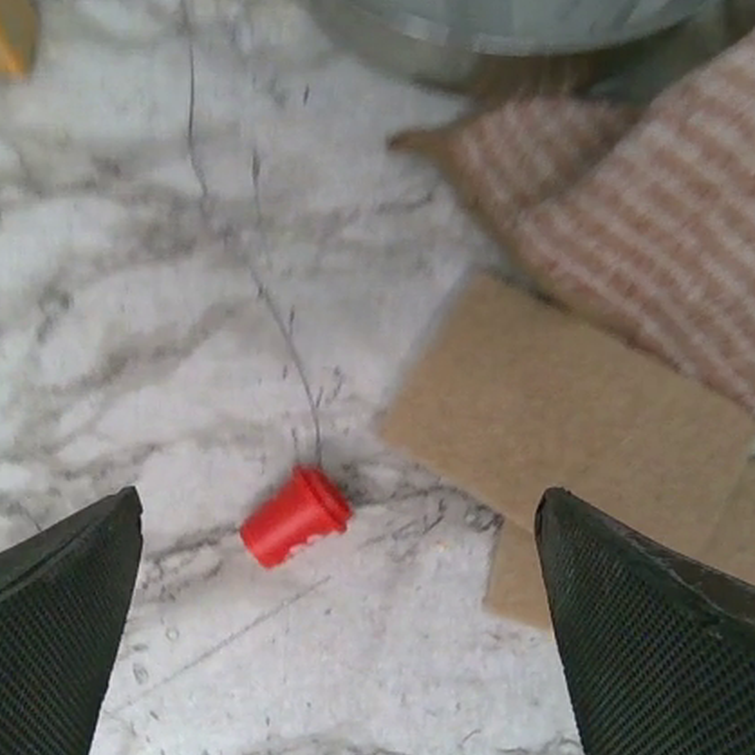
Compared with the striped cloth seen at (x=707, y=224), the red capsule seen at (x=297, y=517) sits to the left in the photo.
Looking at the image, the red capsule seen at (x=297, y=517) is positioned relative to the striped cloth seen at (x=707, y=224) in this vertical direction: down.
